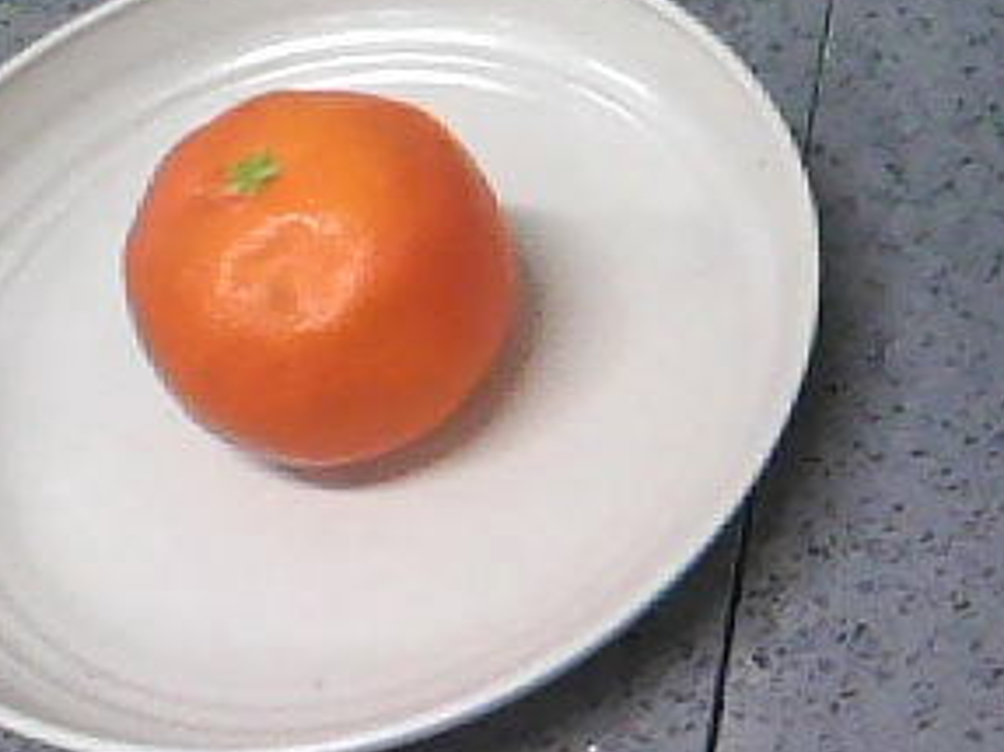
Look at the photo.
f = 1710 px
Question: Where is the plate at pixel 124,589 relative to the orange at pixel 316,239 in the image, left or right?
Answer: Left

Question: Moving the orange at pixel 316,239 toward the plate at pixel 124,589: up or down, as seen in the picture?
Answer: Down

Question: is the orange at pixel 316,239 less than 35mm across
Yes or no?
Answer: No

